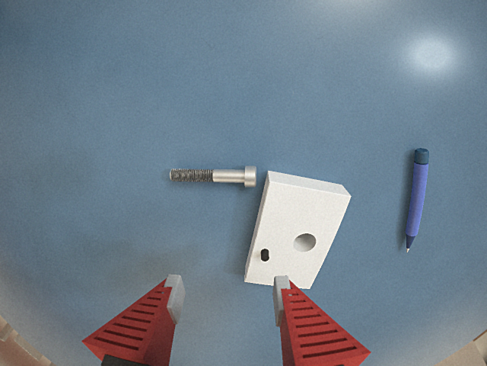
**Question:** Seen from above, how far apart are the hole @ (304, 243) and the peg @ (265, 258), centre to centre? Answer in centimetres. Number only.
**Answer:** 2.6

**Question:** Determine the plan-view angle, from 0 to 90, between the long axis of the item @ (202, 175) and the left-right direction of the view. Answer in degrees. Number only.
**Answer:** 0

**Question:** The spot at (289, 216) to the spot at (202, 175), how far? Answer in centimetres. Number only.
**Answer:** 5.5

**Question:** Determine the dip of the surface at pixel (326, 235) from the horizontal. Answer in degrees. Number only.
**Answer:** 0

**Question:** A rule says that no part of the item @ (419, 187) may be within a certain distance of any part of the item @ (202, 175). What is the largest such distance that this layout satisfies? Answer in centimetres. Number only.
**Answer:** 10.8

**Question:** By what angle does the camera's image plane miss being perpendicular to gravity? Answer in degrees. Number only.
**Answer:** 23

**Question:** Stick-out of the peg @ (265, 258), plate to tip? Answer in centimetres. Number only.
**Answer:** 0.6

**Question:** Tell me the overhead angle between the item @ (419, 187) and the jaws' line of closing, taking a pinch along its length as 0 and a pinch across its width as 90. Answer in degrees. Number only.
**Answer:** 80

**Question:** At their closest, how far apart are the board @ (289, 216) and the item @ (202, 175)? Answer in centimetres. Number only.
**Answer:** 0.6

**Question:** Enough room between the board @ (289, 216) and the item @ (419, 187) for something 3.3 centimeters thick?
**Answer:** Yes

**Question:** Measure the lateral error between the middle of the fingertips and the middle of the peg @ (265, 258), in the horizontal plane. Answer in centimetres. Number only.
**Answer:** 2.0

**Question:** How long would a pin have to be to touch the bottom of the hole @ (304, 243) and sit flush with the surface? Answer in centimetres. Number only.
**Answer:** 1.6

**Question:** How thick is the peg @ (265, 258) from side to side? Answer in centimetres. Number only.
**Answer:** 0.5

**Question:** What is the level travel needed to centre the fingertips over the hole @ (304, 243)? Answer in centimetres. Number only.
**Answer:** 4.4

